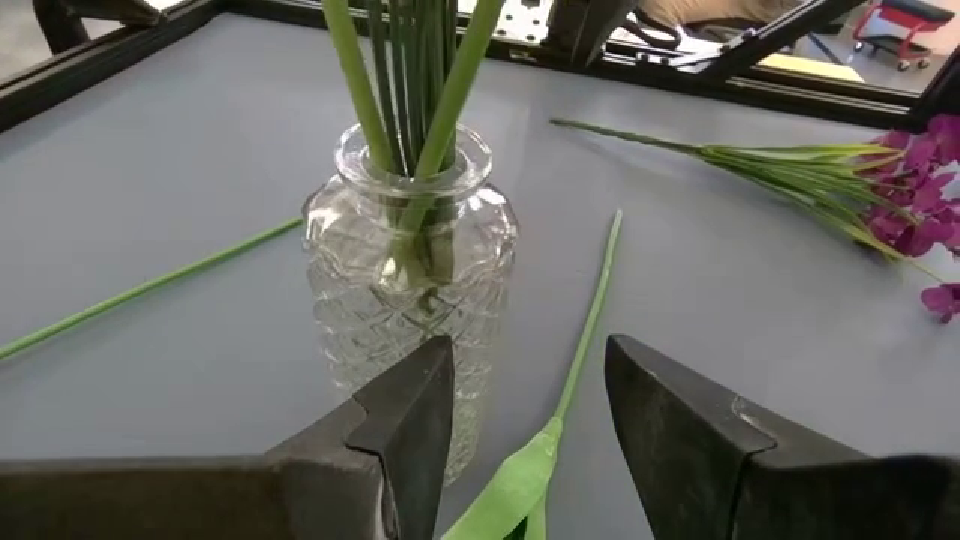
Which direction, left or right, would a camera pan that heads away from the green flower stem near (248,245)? right
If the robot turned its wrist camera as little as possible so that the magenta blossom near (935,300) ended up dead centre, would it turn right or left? right
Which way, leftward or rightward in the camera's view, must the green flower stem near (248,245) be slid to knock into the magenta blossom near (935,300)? rightward
